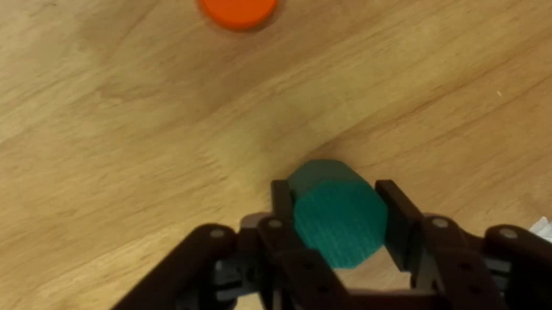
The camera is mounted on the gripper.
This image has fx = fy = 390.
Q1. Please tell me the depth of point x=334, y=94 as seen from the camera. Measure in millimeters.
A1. About 188 mm.

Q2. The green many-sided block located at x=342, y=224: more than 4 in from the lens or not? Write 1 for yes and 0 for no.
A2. 1

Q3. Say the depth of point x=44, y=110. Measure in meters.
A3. About 0.167 m.

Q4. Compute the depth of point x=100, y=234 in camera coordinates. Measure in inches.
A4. About 7.0 in.

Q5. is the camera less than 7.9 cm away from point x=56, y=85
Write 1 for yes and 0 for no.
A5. 0

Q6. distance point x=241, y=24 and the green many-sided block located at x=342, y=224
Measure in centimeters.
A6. About 9.5 cm.

